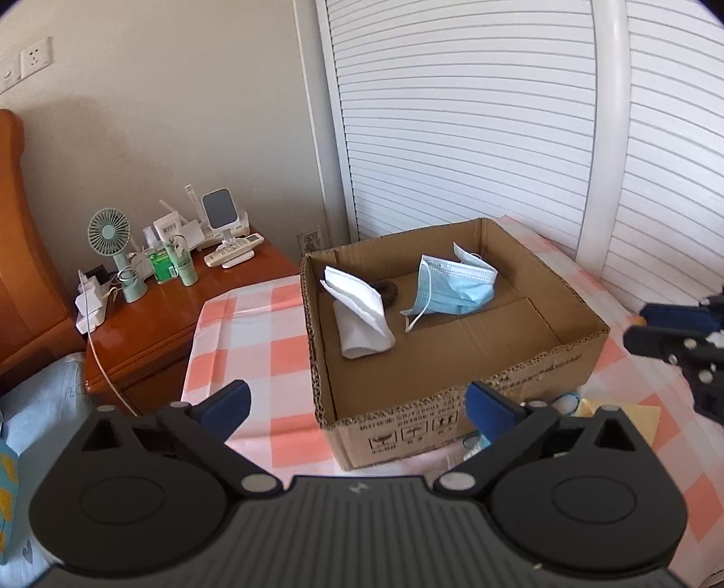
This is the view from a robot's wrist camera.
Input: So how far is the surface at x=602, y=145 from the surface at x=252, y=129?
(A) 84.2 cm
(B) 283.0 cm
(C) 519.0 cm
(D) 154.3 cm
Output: A
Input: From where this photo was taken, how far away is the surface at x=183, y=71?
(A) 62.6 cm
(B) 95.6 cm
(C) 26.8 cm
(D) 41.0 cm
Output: A
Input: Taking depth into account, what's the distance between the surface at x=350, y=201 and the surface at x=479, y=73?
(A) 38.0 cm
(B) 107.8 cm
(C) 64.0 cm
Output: C
